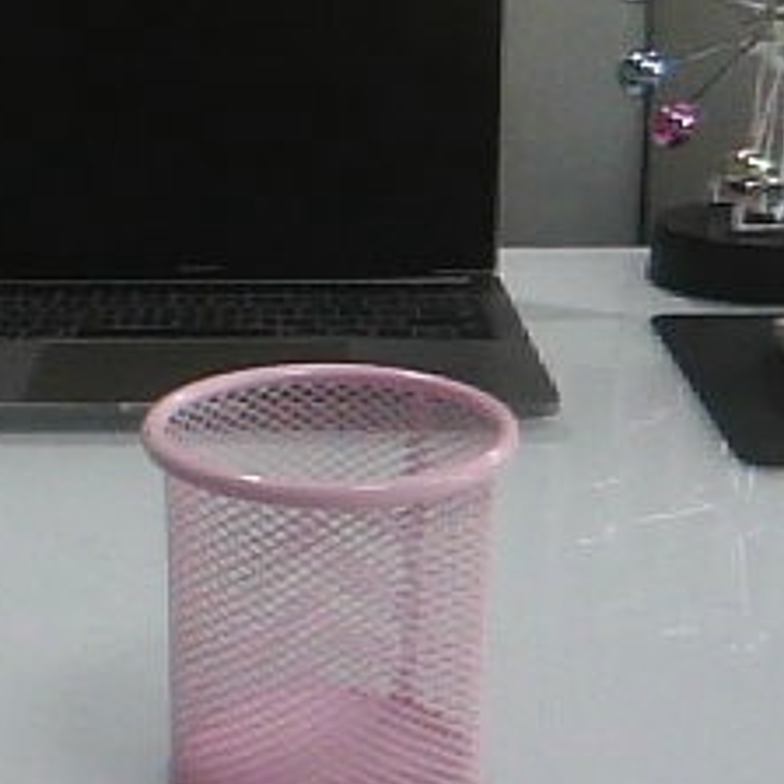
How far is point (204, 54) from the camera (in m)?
0.86
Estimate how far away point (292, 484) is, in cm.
37.3
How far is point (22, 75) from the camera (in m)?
0.87
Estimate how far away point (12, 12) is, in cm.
86.4
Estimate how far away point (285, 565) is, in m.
0.39
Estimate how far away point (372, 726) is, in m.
0.40
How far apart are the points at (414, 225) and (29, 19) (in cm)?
21.9
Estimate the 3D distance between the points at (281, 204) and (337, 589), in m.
0.53
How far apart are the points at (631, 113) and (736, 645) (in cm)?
71.3
